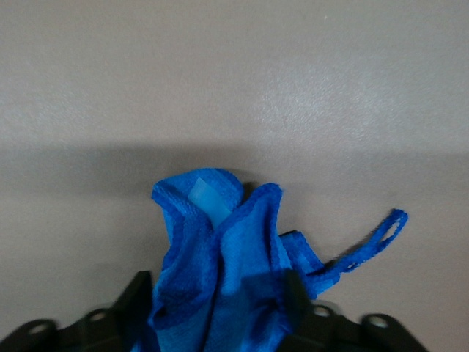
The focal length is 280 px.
<question>which direction should the robot hand go, and how much, to face the wad at (220, 243) straight on
Answer in centimetres. A rough figure will do.</question>
<answer>The sideways and vertical offset from the gripper's axis to the wad at (220, 243) is 0cm to the right and 3cm up.</answer>
<question>For this image, determine the depth of the wad at (220, 243). Answer in centimetres. A rough figure will do.</question>
<answer>The wad at (220, 243) appears at a camera distance of 13cm.</answer>
